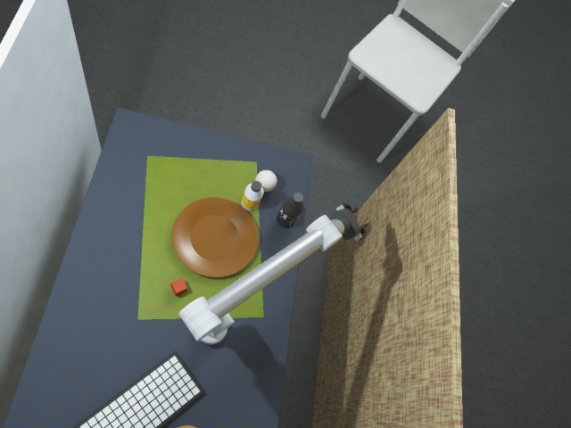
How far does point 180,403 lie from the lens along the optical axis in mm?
1199

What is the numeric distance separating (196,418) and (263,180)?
683 millimetres

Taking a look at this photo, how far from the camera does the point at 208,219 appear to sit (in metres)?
1.425

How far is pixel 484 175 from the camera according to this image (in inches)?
104.40

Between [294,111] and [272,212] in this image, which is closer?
[272,212]

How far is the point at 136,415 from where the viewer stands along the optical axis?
46.02 inches

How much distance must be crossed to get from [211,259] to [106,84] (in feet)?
4.592

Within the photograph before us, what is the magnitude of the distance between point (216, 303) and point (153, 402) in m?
0.377

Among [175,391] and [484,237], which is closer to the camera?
[175,391]

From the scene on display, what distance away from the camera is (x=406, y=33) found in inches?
90.40

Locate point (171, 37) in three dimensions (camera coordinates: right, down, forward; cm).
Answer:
(-60.5, -94.1, 255.1)

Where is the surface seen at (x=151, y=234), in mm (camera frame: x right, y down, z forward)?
(-384, 57, 1372)

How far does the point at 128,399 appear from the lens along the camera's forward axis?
1177 mm

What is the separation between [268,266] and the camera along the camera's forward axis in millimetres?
1087

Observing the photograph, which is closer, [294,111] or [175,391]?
[175,391]

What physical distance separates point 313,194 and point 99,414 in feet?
4.787

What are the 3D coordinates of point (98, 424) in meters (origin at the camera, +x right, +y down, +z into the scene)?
(-0.444, 0.501, 1.141)

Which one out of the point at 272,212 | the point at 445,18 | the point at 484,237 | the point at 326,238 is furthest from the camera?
the point at 484,237

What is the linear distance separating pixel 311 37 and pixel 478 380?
2011mm

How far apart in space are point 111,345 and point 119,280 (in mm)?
172

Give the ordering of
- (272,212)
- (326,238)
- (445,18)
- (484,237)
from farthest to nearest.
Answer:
(484,237), (445,18), (272,212), (326,238)

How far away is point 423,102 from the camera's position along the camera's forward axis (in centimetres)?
214.2

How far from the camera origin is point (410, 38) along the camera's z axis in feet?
7.507
